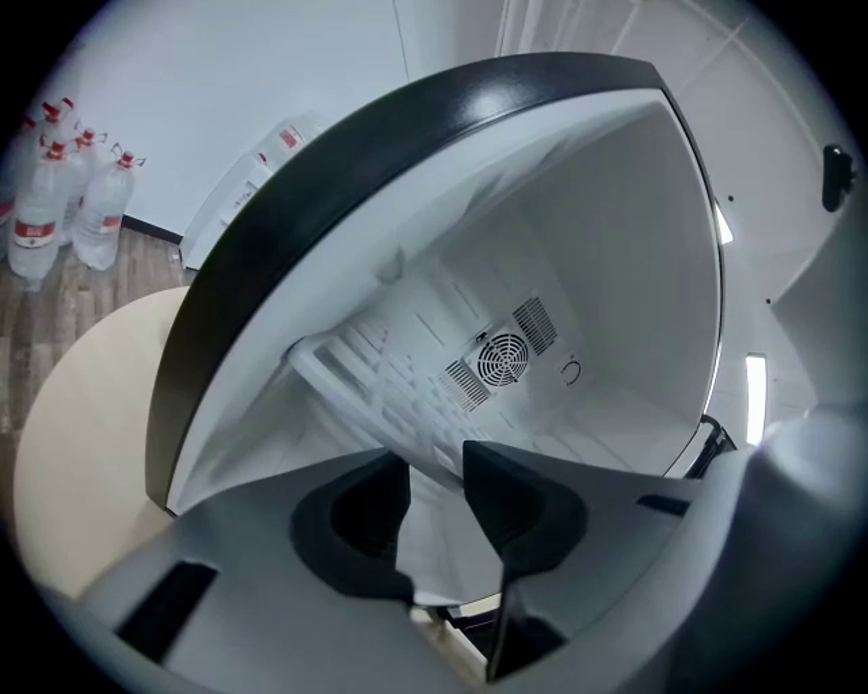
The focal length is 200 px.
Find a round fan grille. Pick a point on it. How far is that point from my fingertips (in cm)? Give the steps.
Where the fingertips would meet: at (448, 440), depth ≈ 11.0 cm
Round fan grille: at (499, 363), depth ≈ 29.5 cm
Ahead = object depth - fingertip depth = 29.5 - 11.0 = 18.5 cm
Right of the fingertips ≈ 8.9 cm
Down from the fingertips ≈ -2.7 cm
Total distance = √(ahead² + right² + down²) = √(18.5² + 8.9² + (-2.7)²) = 20.7 cm
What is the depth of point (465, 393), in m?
0.306
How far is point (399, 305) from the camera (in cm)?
25.1
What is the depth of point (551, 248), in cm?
24.0
